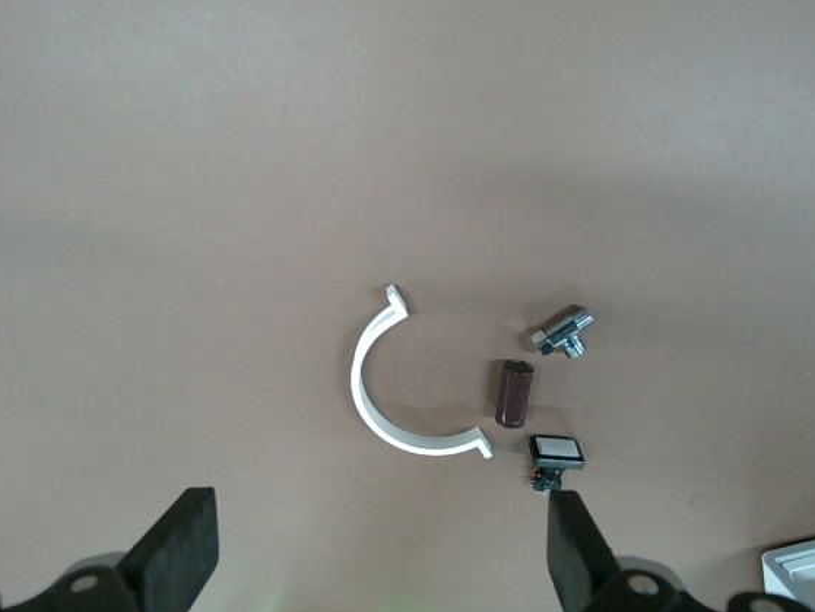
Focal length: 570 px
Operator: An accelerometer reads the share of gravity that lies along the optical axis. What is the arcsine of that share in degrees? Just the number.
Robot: 71
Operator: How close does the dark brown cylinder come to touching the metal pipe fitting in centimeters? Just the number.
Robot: 2.1
